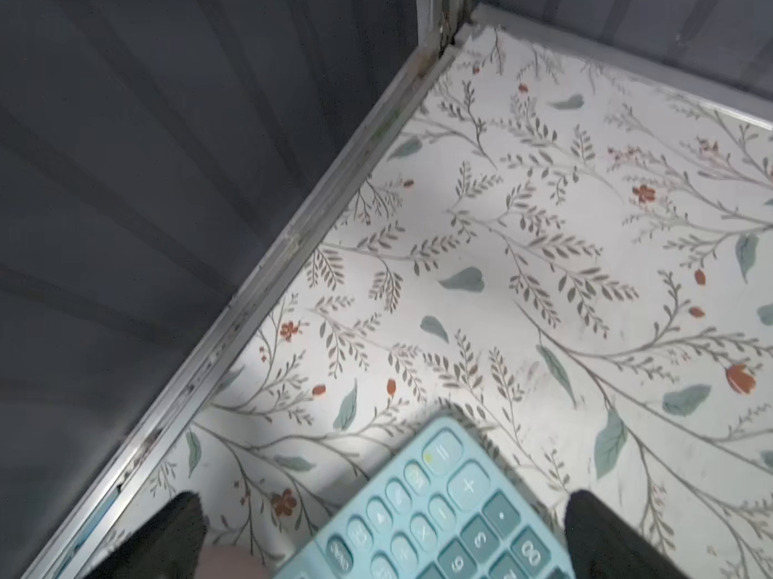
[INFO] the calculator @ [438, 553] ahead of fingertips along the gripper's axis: 60 mm.
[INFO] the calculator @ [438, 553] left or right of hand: Right.
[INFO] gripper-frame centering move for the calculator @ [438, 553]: Right: 31 mm, then down: 119 mm.
